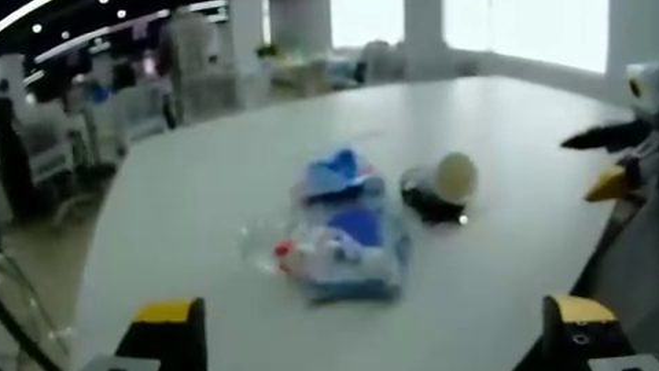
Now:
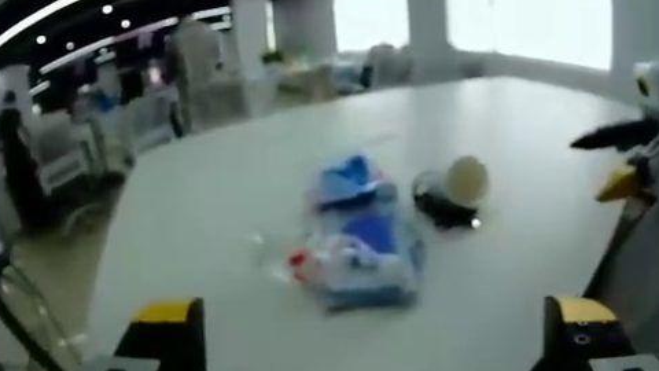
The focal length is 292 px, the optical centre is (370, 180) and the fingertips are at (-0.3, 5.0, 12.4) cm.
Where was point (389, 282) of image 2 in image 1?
[373, 275]
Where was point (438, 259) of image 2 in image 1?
[424, 254]
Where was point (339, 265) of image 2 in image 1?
[323, 257]
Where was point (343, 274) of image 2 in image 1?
[328, 266]
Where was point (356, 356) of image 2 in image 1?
[339, 349]
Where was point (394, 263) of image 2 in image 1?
[378, 256]
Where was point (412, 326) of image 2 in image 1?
[398, 320]
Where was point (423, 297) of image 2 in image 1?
[408, 291]
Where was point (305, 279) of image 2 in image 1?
[290, 271]
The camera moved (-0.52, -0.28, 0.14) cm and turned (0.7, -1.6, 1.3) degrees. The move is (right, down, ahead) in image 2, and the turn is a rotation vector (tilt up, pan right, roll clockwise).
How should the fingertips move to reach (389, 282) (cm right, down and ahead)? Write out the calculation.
Same point in image 1: (373, 275)
Lens distortion: small
Corrected for the turn = (373, 275) rotated by (-0.7, 1.6, -1.3) degrees = (383, 279)
Shift in x = 383 - 389 = -6 px, too small to triangulate
Depth by eye: about 28.0 cm
Right of the camera: about 1.9 cm
Down from the camera: about 10.1 cm
Offset = (right, down, depth) - fingertips = (1.9, 10.1, 28.0) - (-0.3, 5.0, 12.4) = (2.2, 5.1, 15.6) cm
Between the fingers? no
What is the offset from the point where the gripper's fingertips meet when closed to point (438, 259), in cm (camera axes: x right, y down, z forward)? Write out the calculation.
Same point in image 1: (424, 254)
Lens distortion: small
Corrected for the turn = (424, 254) rotated by (-0.7, 1.6, -1.3) degrees = (434, 257)
Shift in x = 434 - 438 = -4 px, too small to triangulate
Depth by eye: about 34.5 cm
Right of the camera: about 8.4 cm
Down from the camera: about 9.6 cm
Offset = (right, down, depth) - fingertips = (8.4, 9.6, 34.5) - (-0.3, 5.0, 12.4) = (8.7, 4.6, 22.1) cm
Between the fingers? no
